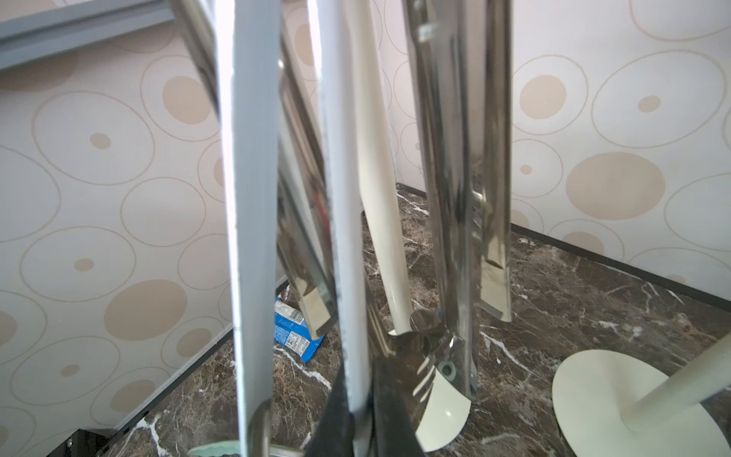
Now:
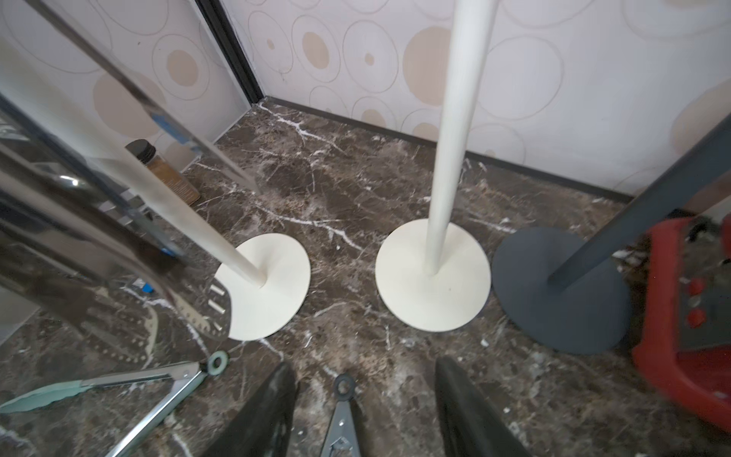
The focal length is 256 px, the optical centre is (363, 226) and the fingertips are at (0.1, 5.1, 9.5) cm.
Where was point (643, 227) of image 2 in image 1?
out of view
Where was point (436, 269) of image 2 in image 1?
[644, 429]
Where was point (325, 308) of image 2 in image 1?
[494, 436]
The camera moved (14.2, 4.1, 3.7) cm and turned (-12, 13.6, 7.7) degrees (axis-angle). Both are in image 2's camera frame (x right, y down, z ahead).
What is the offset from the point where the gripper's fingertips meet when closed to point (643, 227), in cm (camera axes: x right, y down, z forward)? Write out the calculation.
Match in image 1: out of view, so can't triangulate
Depth by eye ≈ 18.4 cm
Right of the camera = (x - centre x) * depth / focal length = (643 - 363) * 18.4 / 256 = 20.1 cm
Down from the camera = (y - centre y) * depth / focal length = (227 - 226) * 18.4 / 256 = 0.1 cm
From the fingertips = (right, down, depth) - fingertips = (20.1, 0.1, 18.4) - (0.1, 5.1, 9.5) = (20.0, -5.0, 8.9) cm
Is that point where the fingertips would close? no
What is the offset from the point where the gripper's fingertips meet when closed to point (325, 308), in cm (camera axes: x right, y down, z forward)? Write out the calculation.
Match in image 1: (494, 436)
Lens distortion: small
Without the rotation = (494, 436) rotated by (12, -13.6, -7.7) degrees = (432, 334)
Shift in x = 432 - 325 = 107 px
Pixels from centre = 432 - 363 = 69 px
Depth = (focal length * move right - pixels from centre * move ahead) / shift = (256 * 14.2 - 69 * 3.7) / 107 = (3635.2 - 255.3) / 107 = 3379.9 / 107 = 31.6 cm
Right of the camera ≈ -4.7 cm
Down from the camera ≈ 9.4 cm
From the fingertips = (right, down, depth) - fingertips = (-4.7, 9.4, 31.6) - (0.1, 5.1, 9.5) = (-4.8, 4.3, 22.1) cm
Is that point where the fingertips would close? no
